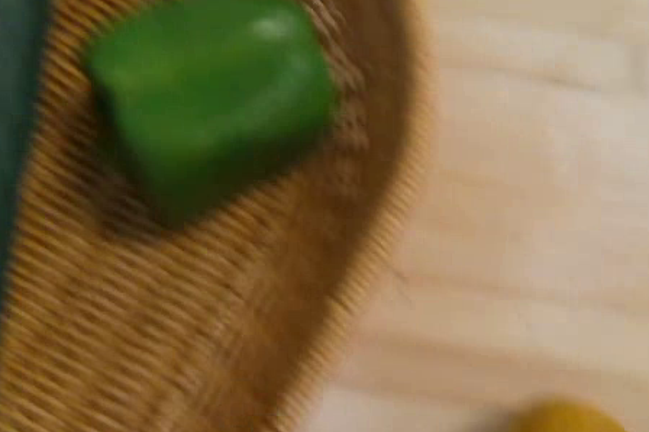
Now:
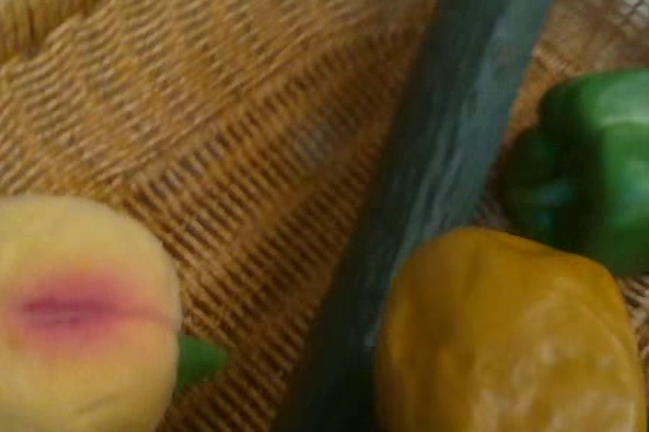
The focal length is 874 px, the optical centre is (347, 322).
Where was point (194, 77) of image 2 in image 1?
out of view
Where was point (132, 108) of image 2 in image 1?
out of view
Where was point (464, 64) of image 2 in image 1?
out of view
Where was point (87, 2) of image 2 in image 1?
out of view
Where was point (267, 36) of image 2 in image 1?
out of view
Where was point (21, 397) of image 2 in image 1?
out of view
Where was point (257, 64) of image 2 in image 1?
out of view
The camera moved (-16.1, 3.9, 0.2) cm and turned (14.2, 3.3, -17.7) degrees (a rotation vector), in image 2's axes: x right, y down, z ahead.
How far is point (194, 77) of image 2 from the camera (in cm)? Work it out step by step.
Match in image 1: out of view, so can't triangulate
Estimated depth ≈ 33.6 cm
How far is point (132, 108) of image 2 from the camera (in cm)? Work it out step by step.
Match in image 1: out of view, so can't triangulate
Estimated depth ≈ 32.4 cm
